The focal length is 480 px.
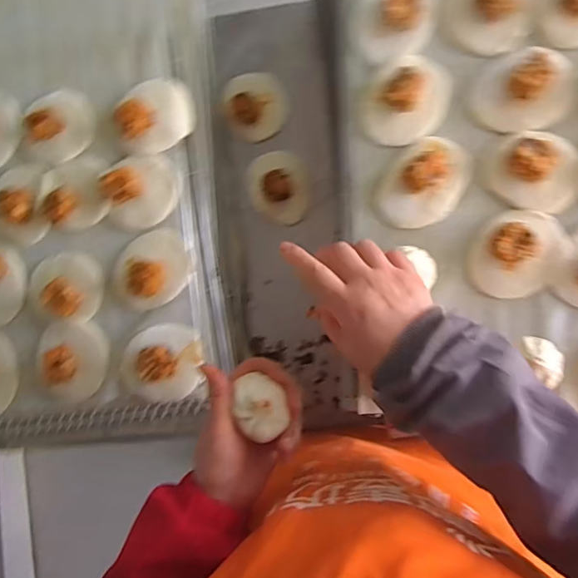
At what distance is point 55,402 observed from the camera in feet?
1.930

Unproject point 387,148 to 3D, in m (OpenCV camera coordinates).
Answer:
(0.109, -0.154, 0.531)

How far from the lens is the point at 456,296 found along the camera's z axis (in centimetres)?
52.0

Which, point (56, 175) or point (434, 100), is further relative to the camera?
point (56, 175)

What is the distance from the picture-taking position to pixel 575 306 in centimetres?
50.2

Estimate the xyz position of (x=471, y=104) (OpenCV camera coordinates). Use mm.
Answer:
(200, -203, 535)

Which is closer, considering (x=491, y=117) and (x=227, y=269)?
(x=491, y=117)

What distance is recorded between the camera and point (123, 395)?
1.915ft

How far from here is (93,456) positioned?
5.428ft

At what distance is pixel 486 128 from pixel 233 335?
38.4 cm

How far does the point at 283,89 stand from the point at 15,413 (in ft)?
1.842

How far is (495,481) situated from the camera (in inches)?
13.11

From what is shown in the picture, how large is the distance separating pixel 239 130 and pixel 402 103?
25.5cm

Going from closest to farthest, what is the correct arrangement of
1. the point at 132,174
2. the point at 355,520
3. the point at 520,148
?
1. the point at 355,520
2. the point at 520,148
3. the point at 132,174

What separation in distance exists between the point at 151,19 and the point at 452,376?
0.567m

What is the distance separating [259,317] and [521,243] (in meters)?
0.353

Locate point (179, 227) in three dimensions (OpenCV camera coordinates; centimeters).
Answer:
(-13.4, -7.5, 58.4)

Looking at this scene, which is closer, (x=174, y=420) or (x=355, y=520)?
(x=355, y=520)

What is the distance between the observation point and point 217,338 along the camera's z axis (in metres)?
0.599

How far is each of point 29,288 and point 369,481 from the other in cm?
46.4

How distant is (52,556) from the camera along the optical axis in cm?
156.4

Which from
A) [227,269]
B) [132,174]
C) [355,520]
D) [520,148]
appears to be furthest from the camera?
[227,269]

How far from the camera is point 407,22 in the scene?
529mm
